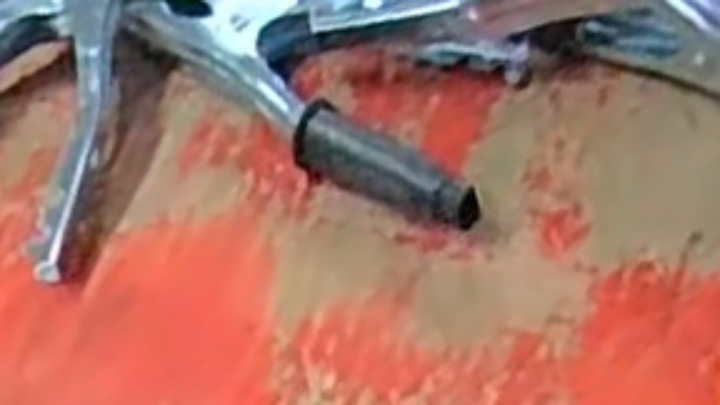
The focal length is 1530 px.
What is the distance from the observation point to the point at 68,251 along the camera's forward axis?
475mm

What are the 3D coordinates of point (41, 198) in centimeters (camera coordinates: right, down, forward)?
(-10.1, -0.1, 48.7)

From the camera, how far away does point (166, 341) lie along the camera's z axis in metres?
0.457

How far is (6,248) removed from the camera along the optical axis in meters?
0.477

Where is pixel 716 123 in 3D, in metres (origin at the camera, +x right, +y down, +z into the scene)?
(0.117, -0.026, 0.501)

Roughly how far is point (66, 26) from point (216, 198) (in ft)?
0.263

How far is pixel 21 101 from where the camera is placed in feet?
1.714

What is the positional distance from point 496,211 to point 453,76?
0.059 meters

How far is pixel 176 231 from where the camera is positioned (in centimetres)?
48.2

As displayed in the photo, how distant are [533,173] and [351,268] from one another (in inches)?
2.69

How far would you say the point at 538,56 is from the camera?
0.524 meters

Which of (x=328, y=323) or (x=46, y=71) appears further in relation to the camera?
(x=46, y=71)

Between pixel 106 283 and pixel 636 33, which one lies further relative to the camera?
pixel 636 33

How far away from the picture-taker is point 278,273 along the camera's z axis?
0.472 metres

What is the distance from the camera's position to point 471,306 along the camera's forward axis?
462 millimetres

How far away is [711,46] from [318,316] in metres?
0.153

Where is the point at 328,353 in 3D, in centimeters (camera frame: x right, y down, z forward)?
(-0.9, 4.5, 45.2)

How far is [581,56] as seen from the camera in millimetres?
524

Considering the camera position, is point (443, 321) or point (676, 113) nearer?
point (443, 321)

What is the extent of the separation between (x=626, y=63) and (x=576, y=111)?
28 millimetres

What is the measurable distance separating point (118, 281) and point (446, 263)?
0.101 meters
